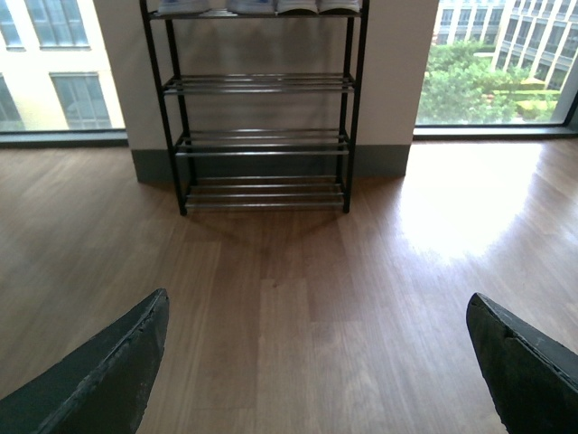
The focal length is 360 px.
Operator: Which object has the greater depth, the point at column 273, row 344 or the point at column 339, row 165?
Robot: The point at column 339, row 165.
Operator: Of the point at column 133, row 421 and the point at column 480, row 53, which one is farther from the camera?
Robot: The point at column 480, row 53.
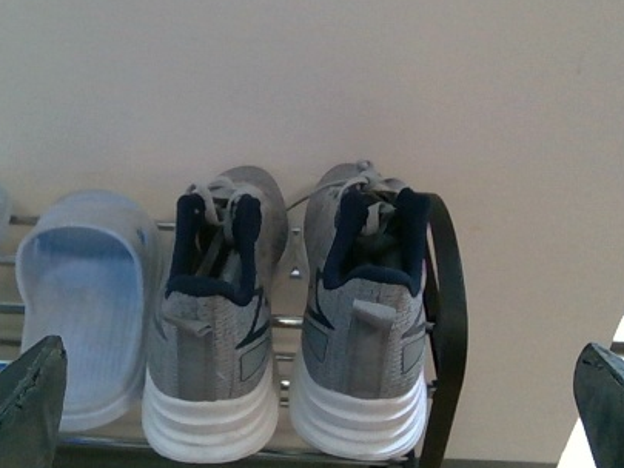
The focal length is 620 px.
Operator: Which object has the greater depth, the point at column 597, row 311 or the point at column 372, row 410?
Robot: The point at column 597, row 311.
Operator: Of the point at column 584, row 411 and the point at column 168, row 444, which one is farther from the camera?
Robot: The point at column 168, row 444.
